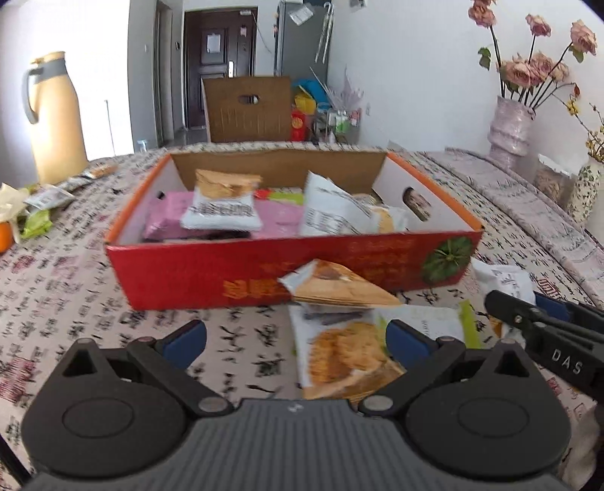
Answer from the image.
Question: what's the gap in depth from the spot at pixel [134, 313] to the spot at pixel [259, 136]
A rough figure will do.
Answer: 0.9m.

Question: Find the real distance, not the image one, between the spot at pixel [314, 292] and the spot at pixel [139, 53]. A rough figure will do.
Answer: 3.2m.

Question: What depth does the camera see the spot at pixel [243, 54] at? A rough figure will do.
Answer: 3.6m.

